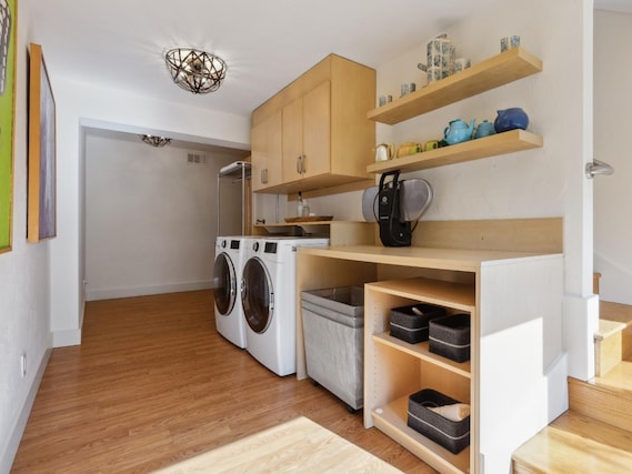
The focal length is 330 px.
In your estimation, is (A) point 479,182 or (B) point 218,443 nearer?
(B) point 218,443

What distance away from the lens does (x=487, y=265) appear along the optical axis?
110 cm

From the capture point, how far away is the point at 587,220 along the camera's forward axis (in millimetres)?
1427

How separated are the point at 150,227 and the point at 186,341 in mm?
2817

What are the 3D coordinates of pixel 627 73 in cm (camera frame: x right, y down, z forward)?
(186, -98, 190)

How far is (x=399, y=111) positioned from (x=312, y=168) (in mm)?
791

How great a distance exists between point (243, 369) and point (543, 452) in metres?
1.76

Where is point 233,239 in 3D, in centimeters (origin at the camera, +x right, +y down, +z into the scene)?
(-67, 2, 278)

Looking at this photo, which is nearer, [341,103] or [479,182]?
[479,182]

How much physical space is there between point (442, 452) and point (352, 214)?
1821mm

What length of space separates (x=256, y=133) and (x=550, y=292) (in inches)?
116

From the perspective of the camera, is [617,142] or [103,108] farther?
[103,108]

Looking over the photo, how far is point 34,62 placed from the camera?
1784mm

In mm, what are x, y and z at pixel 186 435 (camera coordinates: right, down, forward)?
(-600, 925, 1571)

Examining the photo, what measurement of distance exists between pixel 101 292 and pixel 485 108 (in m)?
5.17

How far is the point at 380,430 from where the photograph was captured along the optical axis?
5.11 feet

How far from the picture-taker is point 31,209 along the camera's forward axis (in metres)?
1.73

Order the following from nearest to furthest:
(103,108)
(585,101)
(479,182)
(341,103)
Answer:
(585,101) → (479,182) → (341,103) → (103,108)

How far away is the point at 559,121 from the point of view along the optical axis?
1494 millimetres

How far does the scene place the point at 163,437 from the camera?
5.12ft

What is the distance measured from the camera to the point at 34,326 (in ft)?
6.85

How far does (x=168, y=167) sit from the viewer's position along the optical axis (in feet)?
17.1

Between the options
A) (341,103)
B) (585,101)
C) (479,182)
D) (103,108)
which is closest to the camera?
(585,101)
